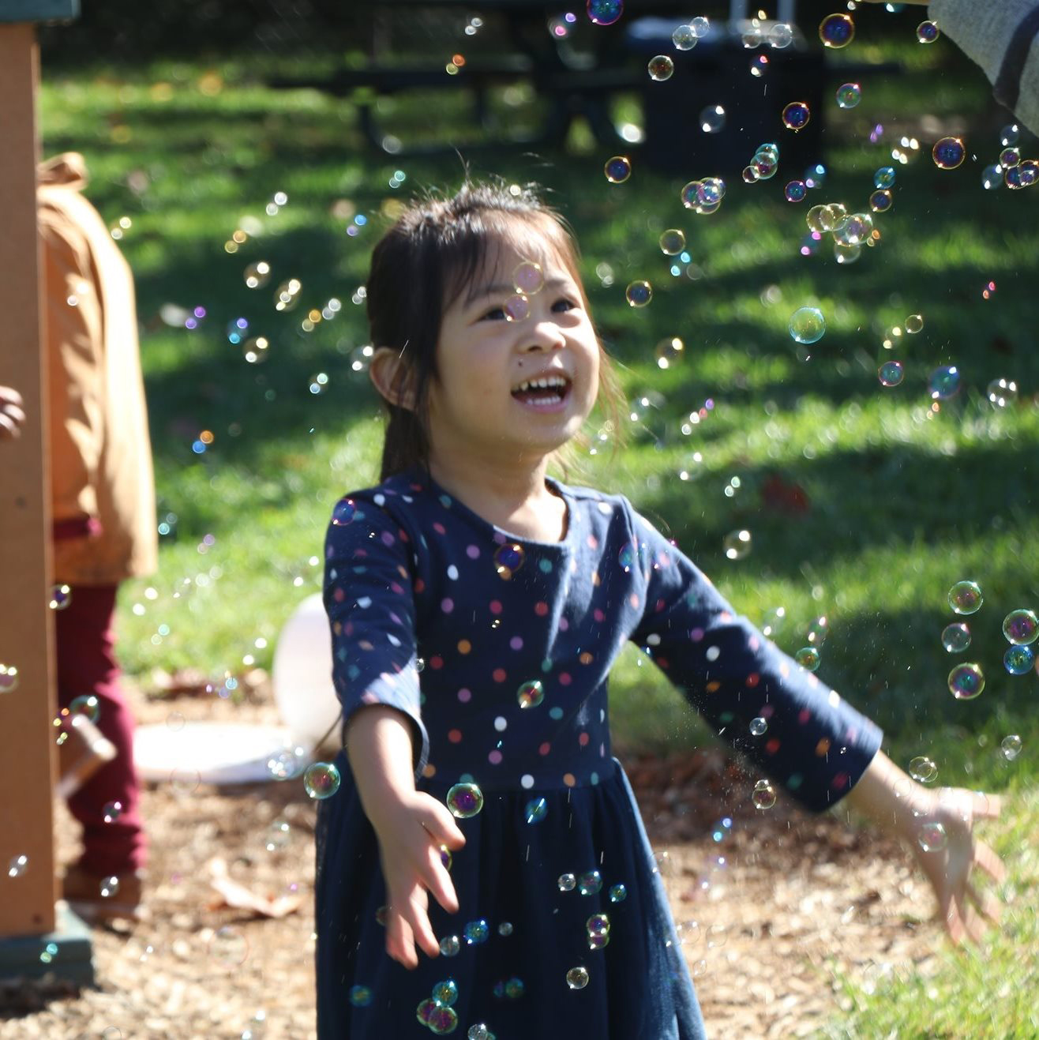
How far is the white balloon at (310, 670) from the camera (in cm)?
868.0
